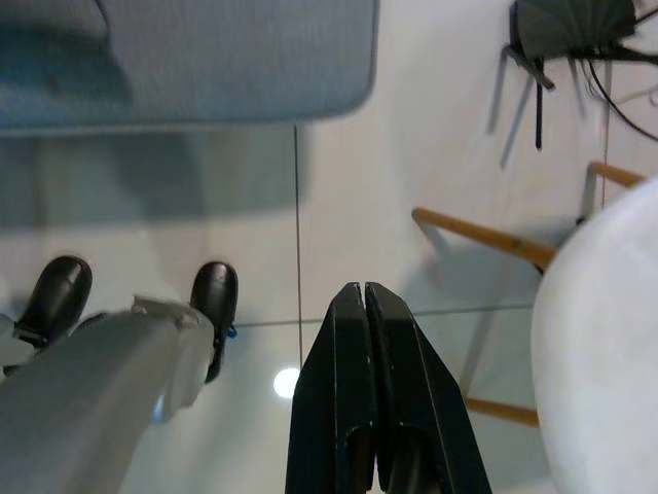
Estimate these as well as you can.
which of the surface at [232, 108] and the surface at [298, 434] does the camera see from farther away
Answer in JSON.
=> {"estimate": "surface at [232, 108]"}
dist the surface at [312, 95] to the surface at [595, 200]? Measure in mm. Answer in JSON.
=> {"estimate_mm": 744}
i need the depth for the surface at [248, 59]
Measure in mm. Answer in JSON.
=> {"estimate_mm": 268}
How far from the camera would you say the surface at [595, 200] is? Measure in mm. Answer in JSON.
=> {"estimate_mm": 807}
What's the distance from my viewpoint to the surface at [226, 63]? Measure in mm. Answer in JSON.
=> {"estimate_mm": 266}
From this vantage point, how far off is the surface at [307, 99]? Measure in mm. Answer in JSON.
=> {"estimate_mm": 286}
I'd like the distance from the camera to the surface at [312, 95]. Measure in mm. Answer in JSON.
=> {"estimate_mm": 285}
